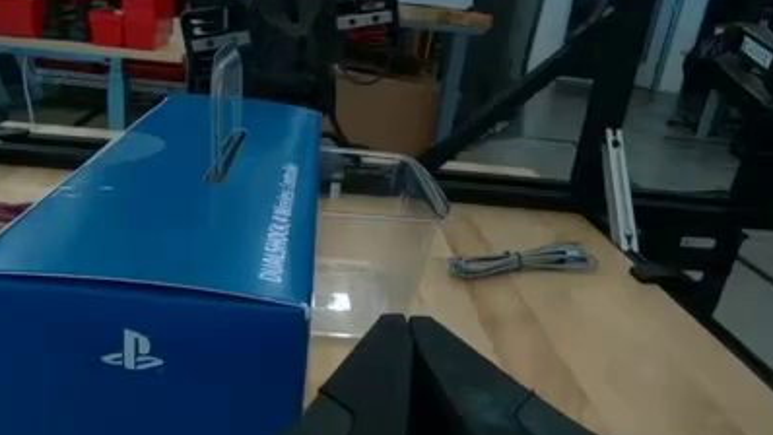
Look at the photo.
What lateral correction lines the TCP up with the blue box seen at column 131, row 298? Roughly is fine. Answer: 52 millimeters left
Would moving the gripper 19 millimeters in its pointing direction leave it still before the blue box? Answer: no
